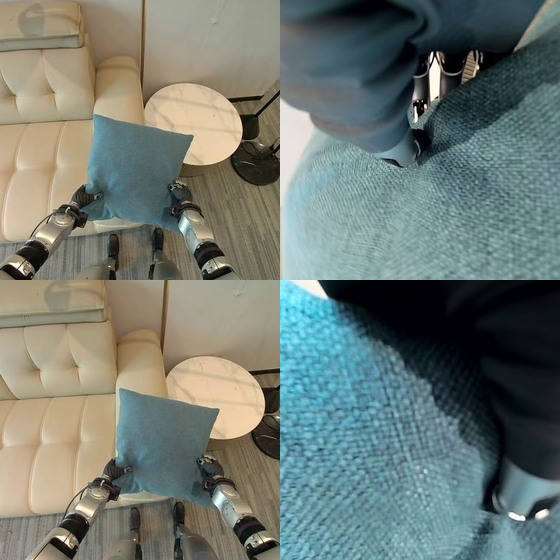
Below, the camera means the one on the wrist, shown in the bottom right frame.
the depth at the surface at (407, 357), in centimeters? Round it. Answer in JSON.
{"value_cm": 7}
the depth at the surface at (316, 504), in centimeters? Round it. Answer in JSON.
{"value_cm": 7}
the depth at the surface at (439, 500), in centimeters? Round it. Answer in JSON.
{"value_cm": 8}
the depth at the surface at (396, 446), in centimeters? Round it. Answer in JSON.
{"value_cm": 7}
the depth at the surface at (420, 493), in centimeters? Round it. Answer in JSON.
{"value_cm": 8}
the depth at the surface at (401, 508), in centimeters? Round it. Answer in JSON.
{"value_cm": 8}
